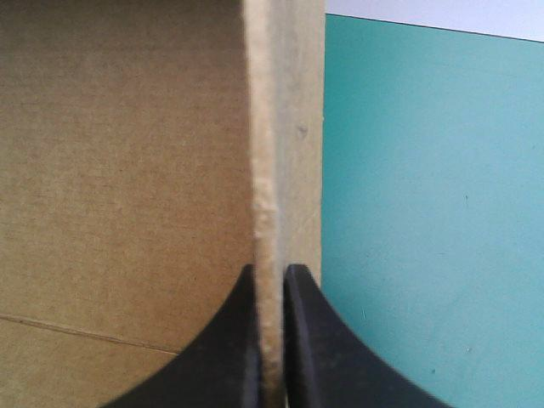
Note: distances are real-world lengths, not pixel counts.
The direct distance between pixel <486, 65> and pixel <37, 257> works out to 19.7 inches.
The camera sees pixel <535, 33> at a depth of 19.7 inches.
Looking through the camera, pixel <37, 257> is about 7.4 inches away.
The straight-line distance between pixel <535, 33> and pixel <117, 175> is 20.7 inches.
Looking at pixel <78, 343> and pixel <486, 65>, the camera sits closer to pixel <78, 343>.
Pixel <117, 175> has a depth from the camera of 7.0 inches.
